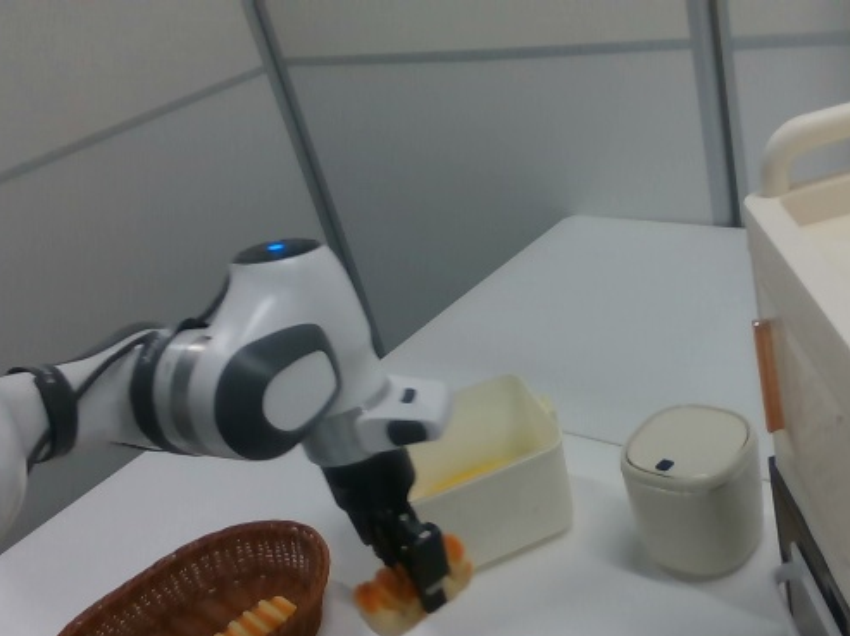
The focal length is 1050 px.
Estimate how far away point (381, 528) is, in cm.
90.3
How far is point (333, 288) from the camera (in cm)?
79.1
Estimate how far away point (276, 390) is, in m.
0.73
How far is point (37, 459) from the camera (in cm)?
71.9
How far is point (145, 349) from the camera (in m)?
0.77
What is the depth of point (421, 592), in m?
0.93
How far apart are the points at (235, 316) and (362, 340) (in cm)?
10.6
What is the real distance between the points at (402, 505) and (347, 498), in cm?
4.7
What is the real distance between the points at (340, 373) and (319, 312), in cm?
5.1
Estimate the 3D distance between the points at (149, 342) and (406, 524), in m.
0.26
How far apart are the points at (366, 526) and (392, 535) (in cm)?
3.4
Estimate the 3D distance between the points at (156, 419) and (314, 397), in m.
0.12
